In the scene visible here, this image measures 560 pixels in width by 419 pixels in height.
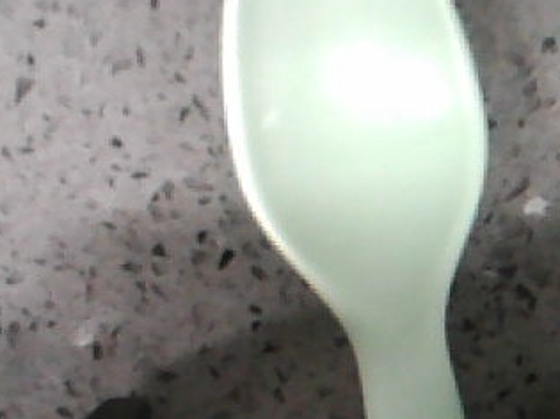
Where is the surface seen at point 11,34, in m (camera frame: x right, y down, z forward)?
(-0.036, -0.023, 0.123)

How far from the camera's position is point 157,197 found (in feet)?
0.405

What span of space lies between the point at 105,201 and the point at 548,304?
0.207 feet

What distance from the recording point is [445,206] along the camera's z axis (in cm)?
11.1

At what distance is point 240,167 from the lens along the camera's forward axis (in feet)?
0.377

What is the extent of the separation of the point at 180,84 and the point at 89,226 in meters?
0.023

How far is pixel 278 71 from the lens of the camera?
0.359 ft

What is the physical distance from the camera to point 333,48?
0.353 feet

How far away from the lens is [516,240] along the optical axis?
120mm

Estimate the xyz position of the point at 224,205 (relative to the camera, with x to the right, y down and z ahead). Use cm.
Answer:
(-0.8, -0.1, 12.2)

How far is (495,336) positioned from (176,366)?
0.045 metres

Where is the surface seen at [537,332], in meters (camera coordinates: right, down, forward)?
(0.036, 0.017, 0.121)

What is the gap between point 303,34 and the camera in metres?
0.108

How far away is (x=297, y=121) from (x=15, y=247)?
45 mm

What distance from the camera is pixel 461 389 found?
12.2 cm

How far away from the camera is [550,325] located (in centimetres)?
12.1

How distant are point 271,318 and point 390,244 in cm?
2.3

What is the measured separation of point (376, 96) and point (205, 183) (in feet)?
0.093
